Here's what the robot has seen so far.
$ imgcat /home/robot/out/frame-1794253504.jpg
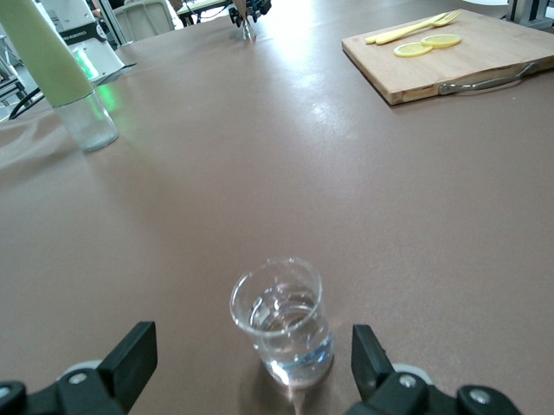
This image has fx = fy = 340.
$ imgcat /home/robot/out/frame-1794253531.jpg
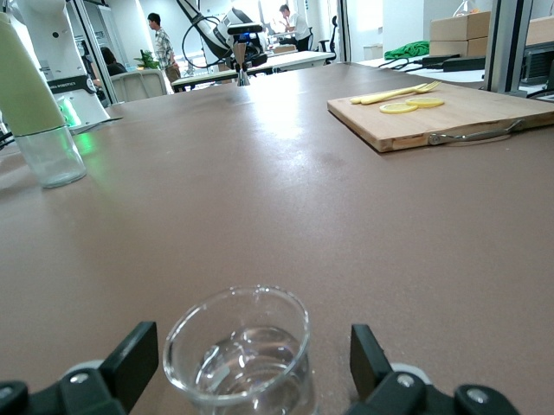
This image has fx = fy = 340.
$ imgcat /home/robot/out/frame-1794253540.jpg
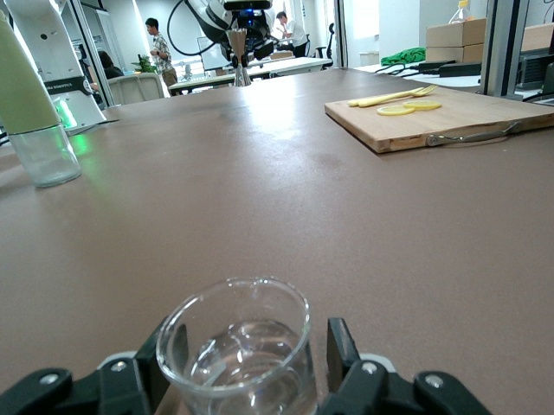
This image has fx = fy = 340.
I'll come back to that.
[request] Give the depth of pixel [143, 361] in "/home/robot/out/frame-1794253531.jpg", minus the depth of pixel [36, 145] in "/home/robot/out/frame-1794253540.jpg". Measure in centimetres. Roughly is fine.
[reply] -35
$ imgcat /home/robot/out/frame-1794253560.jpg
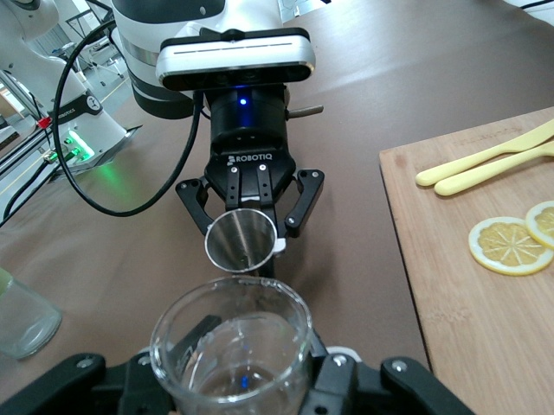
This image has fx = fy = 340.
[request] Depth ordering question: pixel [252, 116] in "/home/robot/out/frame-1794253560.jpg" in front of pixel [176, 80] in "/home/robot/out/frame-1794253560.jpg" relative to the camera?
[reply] no
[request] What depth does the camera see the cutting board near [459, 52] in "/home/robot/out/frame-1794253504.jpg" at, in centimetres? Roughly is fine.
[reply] 48
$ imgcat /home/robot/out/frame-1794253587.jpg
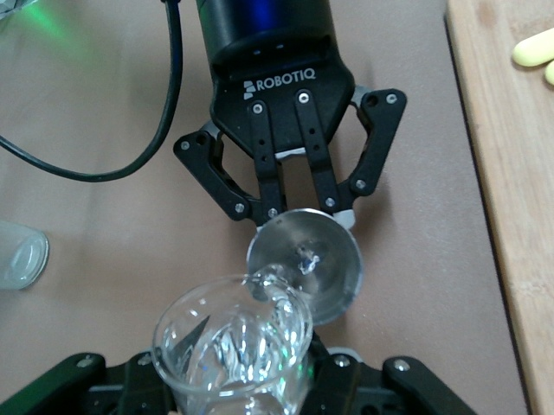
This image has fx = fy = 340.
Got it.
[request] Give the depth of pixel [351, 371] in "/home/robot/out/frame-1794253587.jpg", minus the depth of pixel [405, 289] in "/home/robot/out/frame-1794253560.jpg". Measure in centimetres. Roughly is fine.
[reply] -19
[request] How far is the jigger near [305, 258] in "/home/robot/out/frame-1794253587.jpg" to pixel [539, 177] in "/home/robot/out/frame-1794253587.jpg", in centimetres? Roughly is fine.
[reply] 16
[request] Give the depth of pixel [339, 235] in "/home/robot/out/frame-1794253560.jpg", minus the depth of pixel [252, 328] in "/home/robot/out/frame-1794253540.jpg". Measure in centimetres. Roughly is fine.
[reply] 24
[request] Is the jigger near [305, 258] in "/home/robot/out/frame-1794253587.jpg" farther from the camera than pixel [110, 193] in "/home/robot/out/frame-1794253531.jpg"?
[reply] no
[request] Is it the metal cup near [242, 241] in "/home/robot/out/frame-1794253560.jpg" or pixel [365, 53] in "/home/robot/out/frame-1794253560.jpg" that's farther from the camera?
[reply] pixel [365, 53] in "/home/robot/out/frame-1794253560.jpg"
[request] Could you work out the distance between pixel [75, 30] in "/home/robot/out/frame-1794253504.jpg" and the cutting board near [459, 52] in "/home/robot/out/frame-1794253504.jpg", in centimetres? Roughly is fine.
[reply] 101
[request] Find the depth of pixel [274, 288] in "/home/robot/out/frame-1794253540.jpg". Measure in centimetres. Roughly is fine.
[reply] 16
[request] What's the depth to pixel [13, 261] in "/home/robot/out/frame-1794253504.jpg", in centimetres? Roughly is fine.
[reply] 36
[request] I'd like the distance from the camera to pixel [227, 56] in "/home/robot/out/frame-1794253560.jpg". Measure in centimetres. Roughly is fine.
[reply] 22
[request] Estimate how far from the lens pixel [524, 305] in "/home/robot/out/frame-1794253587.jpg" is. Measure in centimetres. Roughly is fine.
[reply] 19
